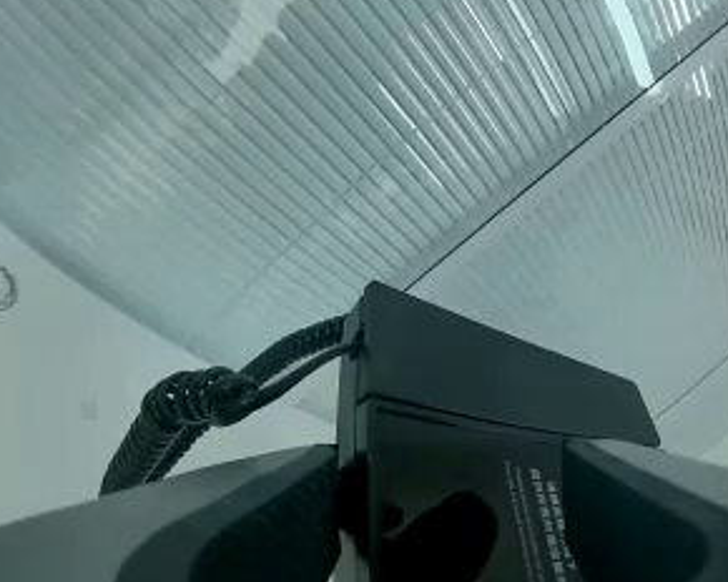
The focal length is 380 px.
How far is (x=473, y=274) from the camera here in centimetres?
56.1

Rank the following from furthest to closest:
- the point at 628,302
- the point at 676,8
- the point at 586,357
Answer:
the point at 586,357 → the point at 628,302 → the point at 676,8

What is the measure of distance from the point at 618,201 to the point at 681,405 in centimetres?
99.7

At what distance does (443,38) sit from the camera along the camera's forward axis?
373 millimetres

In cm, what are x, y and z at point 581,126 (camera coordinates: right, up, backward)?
(29.9, 23.3, -44.4)

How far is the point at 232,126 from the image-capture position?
411 millimetres

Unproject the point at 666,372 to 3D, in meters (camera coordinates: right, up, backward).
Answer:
(0.839, -0.250, -0.850)

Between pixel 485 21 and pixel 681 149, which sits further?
pixel 681 149

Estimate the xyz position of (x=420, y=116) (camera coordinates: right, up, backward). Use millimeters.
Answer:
(63, 212, -427)

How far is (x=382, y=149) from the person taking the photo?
1.470 feet

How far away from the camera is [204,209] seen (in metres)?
0.465

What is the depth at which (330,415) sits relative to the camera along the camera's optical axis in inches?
27.07

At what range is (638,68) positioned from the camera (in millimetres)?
395

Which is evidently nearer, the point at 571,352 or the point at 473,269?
the point at 473,269

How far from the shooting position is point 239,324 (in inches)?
22.61

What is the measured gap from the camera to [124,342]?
1.519 ft

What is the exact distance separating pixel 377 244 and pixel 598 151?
1.120 feet

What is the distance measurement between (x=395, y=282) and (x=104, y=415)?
0.407m

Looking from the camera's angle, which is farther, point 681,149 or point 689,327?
point 689,327

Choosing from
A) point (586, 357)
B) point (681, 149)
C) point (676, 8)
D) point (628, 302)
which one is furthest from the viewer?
point (586, 357)

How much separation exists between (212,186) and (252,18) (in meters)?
0.198

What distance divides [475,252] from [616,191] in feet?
0.872

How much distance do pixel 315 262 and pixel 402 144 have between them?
0.200 meters
